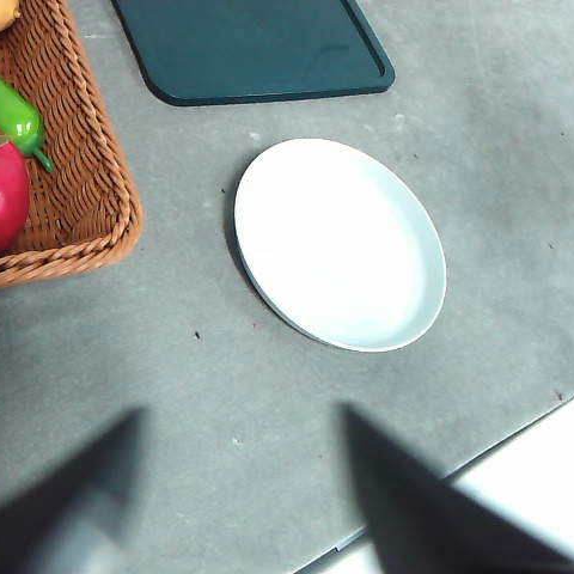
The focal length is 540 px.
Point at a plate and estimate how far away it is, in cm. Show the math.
Location: (342, 251)
Edges: (254, 160), (424, 331)
Apparent span = √((424 − 254)² + (331 − 160)²) = 241 px
Actual span ≈ 18.7 cm
Depth = focal length × actual span / apparent span = 540 × 18.7 / 241 = 41.9 cm
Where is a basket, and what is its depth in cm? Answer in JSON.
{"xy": [84, 221], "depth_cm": 33.0}
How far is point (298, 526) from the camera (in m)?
0.333
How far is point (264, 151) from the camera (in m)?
0.454
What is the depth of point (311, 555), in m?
0.329
